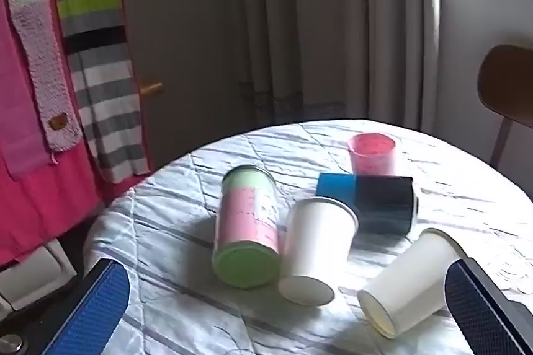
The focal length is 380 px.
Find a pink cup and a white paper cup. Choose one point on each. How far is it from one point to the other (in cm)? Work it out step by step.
Pink cup: pixel (373, 150), depth: about 47.0 cm
White paper cup: pixel (322, 225), depth: about 34.8 cm
Difference in the image plane: about 10.4 cm
Depth difference = 47.0 - 34.8 = 12.2 cm
Total distance = sqrt(difference in the image plane^2 + depth difference^2) = sqrt(10.4^2 + 12.2^2) = 16.0 cm
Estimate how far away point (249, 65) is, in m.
1.46
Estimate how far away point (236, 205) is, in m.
0.38
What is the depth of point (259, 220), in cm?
36.2
